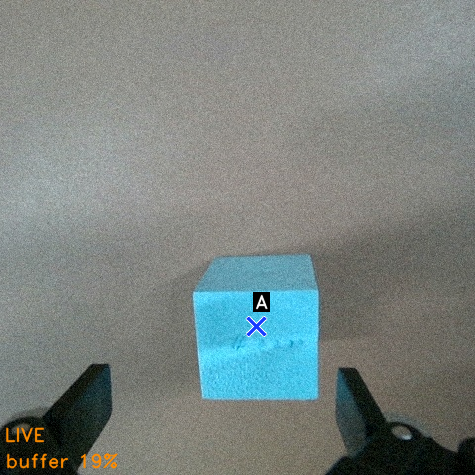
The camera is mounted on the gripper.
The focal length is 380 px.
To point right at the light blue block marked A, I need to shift 1.4 centimeters right and 2.0 centimeters up.
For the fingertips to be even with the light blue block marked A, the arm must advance 2.2 centimeters.
